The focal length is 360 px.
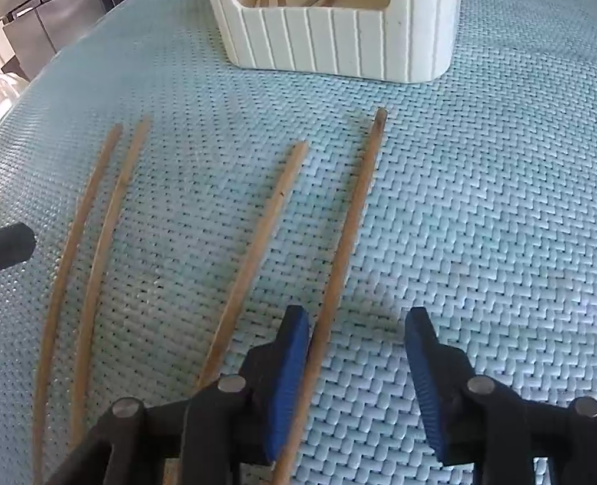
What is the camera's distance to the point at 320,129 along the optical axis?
0.597ft

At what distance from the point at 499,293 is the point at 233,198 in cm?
12.5

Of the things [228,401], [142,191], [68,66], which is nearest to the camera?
[228,401]

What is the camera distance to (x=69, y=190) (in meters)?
0.207

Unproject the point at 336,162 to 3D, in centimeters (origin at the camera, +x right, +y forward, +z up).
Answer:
(1.8, 16.9, 3.8)

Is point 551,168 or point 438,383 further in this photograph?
point 551,168

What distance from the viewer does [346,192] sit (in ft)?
0.522

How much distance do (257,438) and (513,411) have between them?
5.2 cm

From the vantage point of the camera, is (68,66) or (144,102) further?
(68,66)

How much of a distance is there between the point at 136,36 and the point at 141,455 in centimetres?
40.0

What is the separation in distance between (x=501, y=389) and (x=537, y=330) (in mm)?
65

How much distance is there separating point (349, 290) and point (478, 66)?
0.569ft

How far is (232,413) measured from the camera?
7.0cm

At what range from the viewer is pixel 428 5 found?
0.472ft

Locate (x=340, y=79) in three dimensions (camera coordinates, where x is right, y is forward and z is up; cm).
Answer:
(2.4, 20.7, 10.1)

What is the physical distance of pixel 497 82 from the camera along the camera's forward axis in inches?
7.22

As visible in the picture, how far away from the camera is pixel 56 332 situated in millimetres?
153

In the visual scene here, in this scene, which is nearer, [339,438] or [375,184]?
[339,438]

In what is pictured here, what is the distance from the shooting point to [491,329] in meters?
0.117

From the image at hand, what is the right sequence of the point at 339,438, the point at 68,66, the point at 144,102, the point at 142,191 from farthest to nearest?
the point at 68,66
the point at 144,102
the point at 142,191
the point at 339,438

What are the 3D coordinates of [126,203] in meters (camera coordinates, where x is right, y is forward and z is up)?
(-0.097, 0.186, 0.020)

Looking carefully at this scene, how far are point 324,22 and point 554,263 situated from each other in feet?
0.559

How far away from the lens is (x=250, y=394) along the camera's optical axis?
76mm
